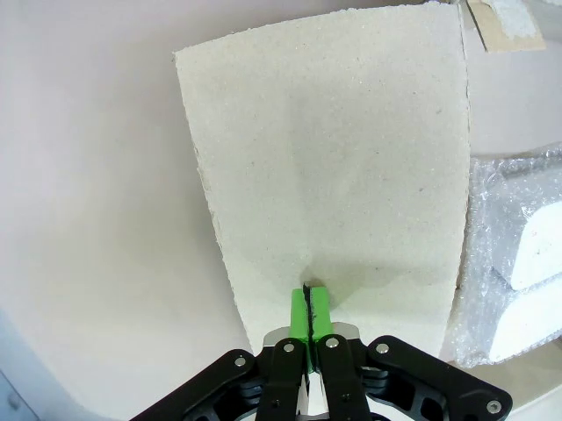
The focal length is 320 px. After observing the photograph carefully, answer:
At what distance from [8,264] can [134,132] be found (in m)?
0.243

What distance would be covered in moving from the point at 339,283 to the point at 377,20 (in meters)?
0.114

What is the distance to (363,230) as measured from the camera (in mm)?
132

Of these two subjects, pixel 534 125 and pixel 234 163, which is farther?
pixel 534 125

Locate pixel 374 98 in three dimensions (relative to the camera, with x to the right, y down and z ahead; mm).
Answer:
(35, -42, 108)

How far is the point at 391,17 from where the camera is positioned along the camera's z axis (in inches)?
3.65

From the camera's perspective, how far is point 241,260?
150 millimetres

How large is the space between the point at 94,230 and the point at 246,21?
0.203m

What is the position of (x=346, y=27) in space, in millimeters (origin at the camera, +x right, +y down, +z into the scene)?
(24, -66, 98)

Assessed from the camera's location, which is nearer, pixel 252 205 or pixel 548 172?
pixel 252 205

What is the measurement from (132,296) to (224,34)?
23.7 cm

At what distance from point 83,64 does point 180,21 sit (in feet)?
0.262

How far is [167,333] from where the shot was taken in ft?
0.955

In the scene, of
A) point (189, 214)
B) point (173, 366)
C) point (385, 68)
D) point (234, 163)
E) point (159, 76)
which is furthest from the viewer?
point (173, 366)

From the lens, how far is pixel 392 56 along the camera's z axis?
0.326 feet

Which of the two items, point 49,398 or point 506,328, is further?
point 49,398

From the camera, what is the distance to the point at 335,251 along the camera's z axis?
0.456ft

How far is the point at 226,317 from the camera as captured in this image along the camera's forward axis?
27.7 cm

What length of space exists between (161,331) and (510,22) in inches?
13.78

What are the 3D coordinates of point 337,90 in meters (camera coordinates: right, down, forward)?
(0.021, -0.045, 0.109)

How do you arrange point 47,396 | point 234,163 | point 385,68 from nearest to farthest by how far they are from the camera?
1. point 385,68
2. point 234,163
3. point 47,396

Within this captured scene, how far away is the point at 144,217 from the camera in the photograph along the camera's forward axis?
0.235m

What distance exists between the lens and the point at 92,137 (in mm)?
206
